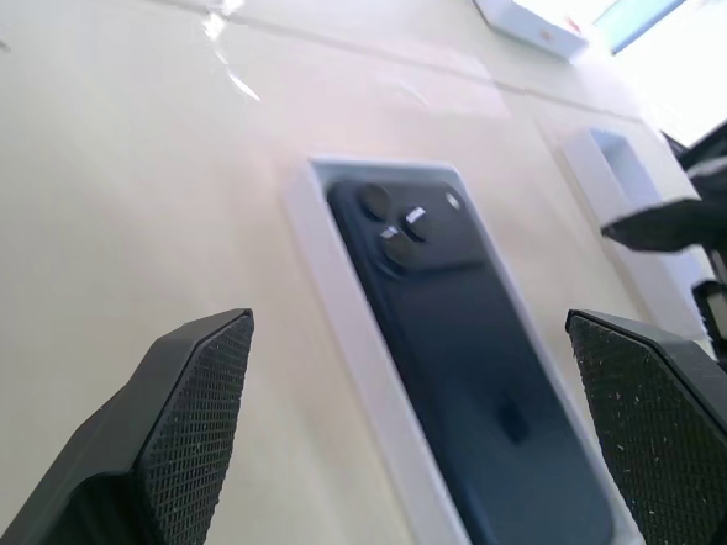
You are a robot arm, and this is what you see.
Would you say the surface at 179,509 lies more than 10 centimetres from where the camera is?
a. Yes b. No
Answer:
b.
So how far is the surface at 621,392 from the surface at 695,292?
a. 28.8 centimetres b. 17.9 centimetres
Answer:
b.
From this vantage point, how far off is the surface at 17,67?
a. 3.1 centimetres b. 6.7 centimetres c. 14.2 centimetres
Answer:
c.
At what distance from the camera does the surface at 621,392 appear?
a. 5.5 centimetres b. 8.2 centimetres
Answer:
b.
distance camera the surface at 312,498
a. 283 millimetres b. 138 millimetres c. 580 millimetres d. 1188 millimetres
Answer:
b.
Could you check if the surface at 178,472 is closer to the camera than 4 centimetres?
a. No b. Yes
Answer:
a.
